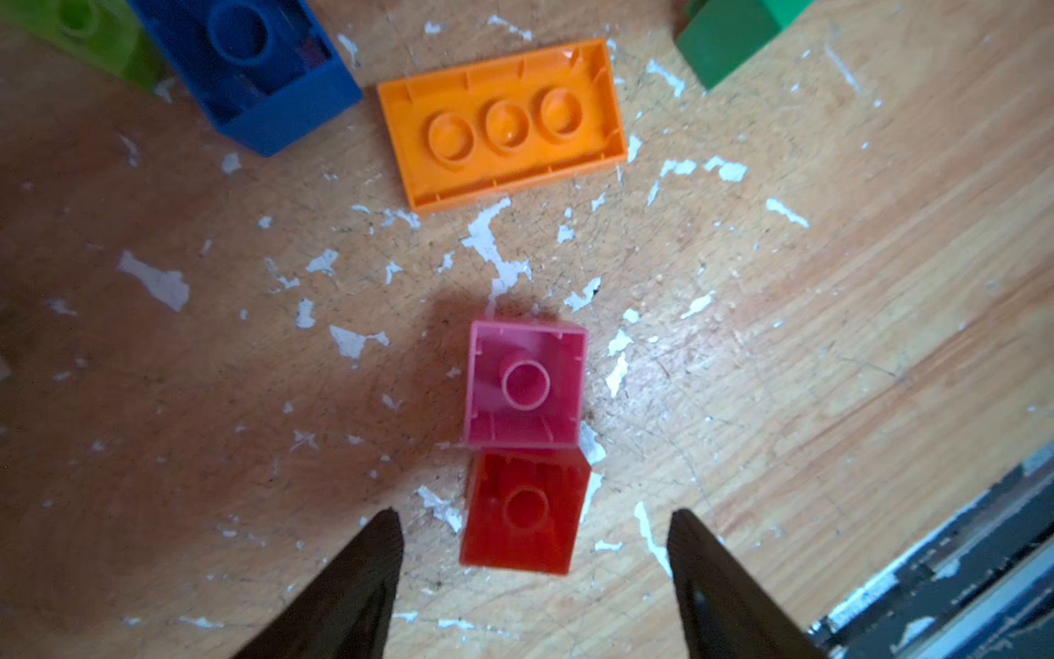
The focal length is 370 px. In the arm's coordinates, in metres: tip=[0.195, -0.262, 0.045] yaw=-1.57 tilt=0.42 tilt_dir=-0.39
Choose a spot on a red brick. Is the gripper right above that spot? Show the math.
Red brick: pixel (522, 512)
Where the gripper would land: (525, 499)
Gap right in the image ~ -0.001 m
Gap up in the image ~ -0.004 m
Image right, in the arm's axes = (cos(yaw), sin(yaw)) = (cos(-1.57), sin(-1.57)) = (0.001, -1.000)
Image up, in the arm's axes = (-sin(yaw), cos(yaw)) = (1.000, 0.001)
Move = gap right * image right + gap up * image up = -0.001 * (0.001, -1.000) + (-0.004) * (1.000, 0.001) = (-0.004, 0.001) m
Target = tip + move = (0.195, -0.262) + (-0.004, 0.001) = (0.191, -0.261) m
Length of the move = sqrt((-0.004)**2 + 0.001**2) = 0.004 m
Lined up (within 0.02 m)? 0.004 < 0.02, so yes
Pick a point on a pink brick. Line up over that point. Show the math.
Pink brick: pixel (524, 384)
Where the gripper would land: (525, 499)
Gap right in the image ~ -0.001 m
Gap up in the image ~ 0.033 m
Image right, in the arm's axes = (cos(yaw), sin(yaw)) = (cos(-1.57), sin(-1.57)) = (0.001, -1.000)
Image up, in the arm's axes = (-sin(yaw), cos(yaw)) = (1.000, 0.001)
Move = gap right * image right + gap up * image up = -0.001 * (0.001, -1.000) + 0.033 * (1.000, 0.001) = (0.033, 0.001) m
Target = tip + move = (0.195, -0.262) + (0.033, 0.001) = (0.228, -0.261) m
Length of the move = sqrt(0.033**2 + 0.001**2) = 0.033 m
Already lined up (within 0.02 m)? 0.033 >= 0.02, so no
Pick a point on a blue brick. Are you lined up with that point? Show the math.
Blue brick: pixel (256, 74)
Where the gripper would land: (525, 499)
Gap right in the image ~ -0.065 m
Gap up in the image ~ 0.105 m
Image right, in the arm's axes = (cos(yaw), sin(yaw)) = (cos(-1.57), sin(-1.57)) = (0.001, -1.000)
Image up, in the arm's axes = (-sin(yaw), cos(yaw)) = (1.000, 0.001)
Move = gap right * image right + gap up * image up = -0.065 * (0.001, -1.000) + 0.105 * (1.000, 0.001) = (0.105, 0.065) m
Target = tip + move = (0.195, -0.262) + (0.105, 0.065) = (0.300, -0.197) m
Length of the move = sqrt(0.105**2 + 0.065**2) = 0.123 m
Lined up (within 0.02 m)? 0.123 >= 0.02, so no
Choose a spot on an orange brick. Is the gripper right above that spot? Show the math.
Orange brick: pixel (502, 124)
Where the gripper would land: (525, 499)
Gap right in the image ~ -0.006 m
Gap up in the image ~ 0.102 m
Image right, in the arm's axes = (cos(yaw), sin(yaw)) = (cos(-1.57), sin(-1.57)) = (0.001, -1.000)
Image up, in the arm's axes = (-sin(yaw), cos(yaw)) = (1.000, 0.001)
Move = gap right * image right + gap up * image up = -0.006 * (0.001, -1.000) + 0.102 * (1.000, 0.001) = (0.102, 0.006) m
Target = tip + move = (0.195, -0.262) + (0.102, 0.006) = (0.297, -0.256) m
Length of the move = sqrt(0.102**2 + 0.006**2) = 0.102 m
Lined up (within 0.02 m)? 0.102 >= 0.02, so no
